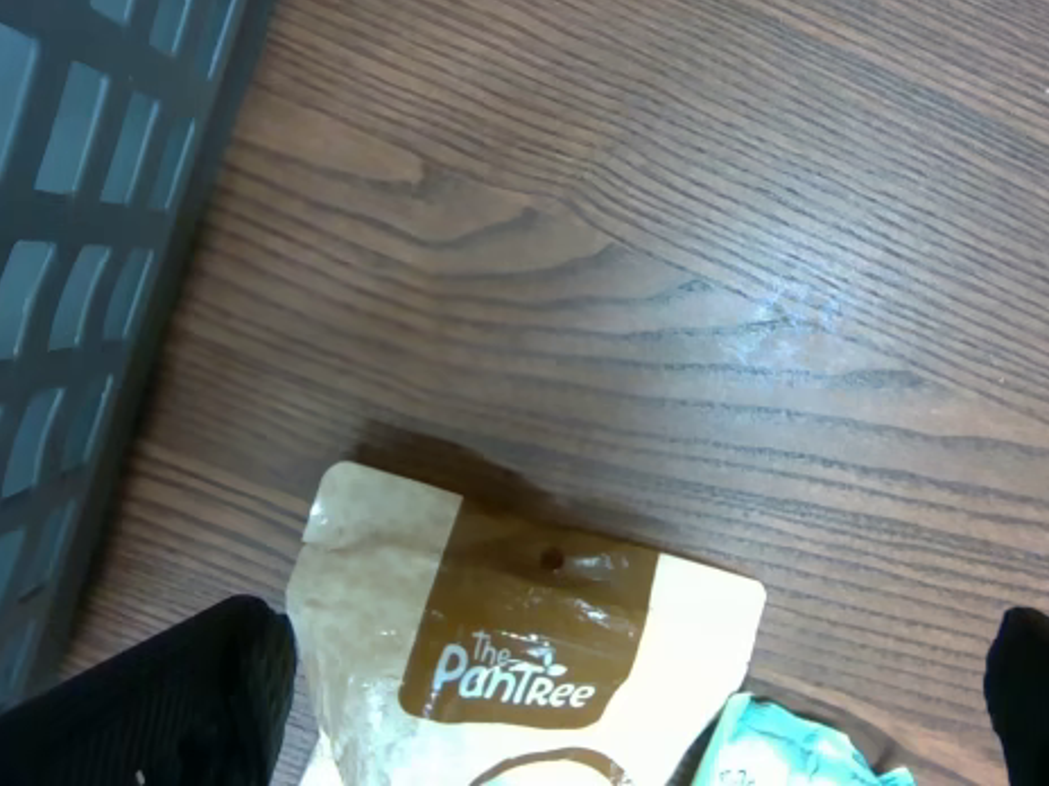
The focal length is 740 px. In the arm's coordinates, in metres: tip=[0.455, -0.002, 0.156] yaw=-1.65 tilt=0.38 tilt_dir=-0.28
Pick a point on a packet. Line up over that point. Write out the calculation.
Packet: at (525, 649)
Going straight down, the gripper lands at: (591, 441)
Error right in the picture ~ -0.020 m
Error up in the picture ~ -0.061 m
Picture right, in the arm's axes = (cos(yaw), sin(yaw)) = (cos(-1.65), sin(-1.65)) = (-0.079, -0.997)
Picture up, in the arm's axes = (-sin(yaw), cos(yaw)) = (0.997, -0.079)
Move = error right * picture right + error up * picture up = -0.020 * (-0.079, -0.997) + (-0.061) * (0.997, -0.079) = (-0.059, 0.025) m
New position = tip + move = (0.455, -0.002) + (-0.059, 0.025) = (0.396, 0.023) m
Distance to move = sqrt((-0.059)**2 + 0.025**2) = 0.064 m
Lined up to begin with (within 0.02 m)? 0.064 >= 0.02, so no
